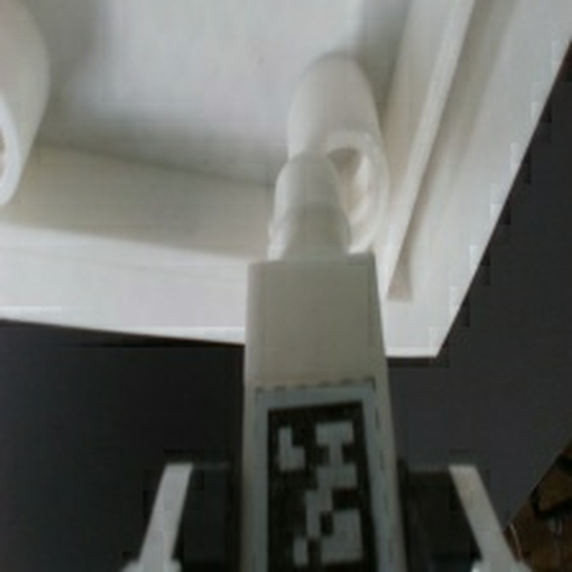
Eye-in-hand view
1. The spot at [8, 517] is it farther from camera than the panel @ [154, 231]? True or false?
True
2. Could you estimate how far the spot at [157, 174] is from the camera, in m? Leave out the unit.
0.147
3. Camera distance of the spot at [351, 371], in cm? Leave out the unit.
7.9
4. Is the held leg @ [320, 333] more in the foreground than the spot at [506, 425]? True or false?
True
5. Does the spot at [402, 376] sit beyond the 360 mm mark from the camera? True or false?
False
